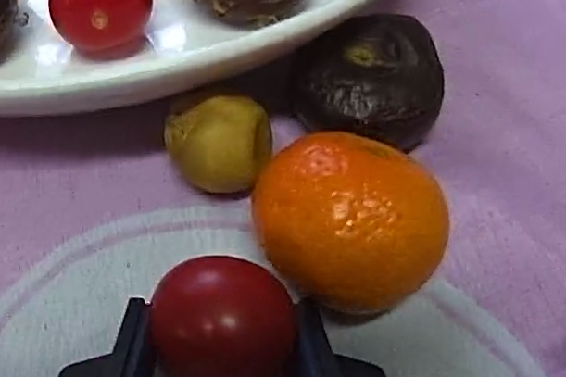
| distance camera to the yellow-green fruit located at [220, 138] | 13.4 centimeters |
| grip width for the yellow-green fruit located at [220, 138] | 2.6 centimeters |
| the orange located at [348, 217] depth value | 10.8 centimeters |
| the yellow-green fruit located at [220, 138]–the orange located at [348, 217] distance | 3.9 centimeters |
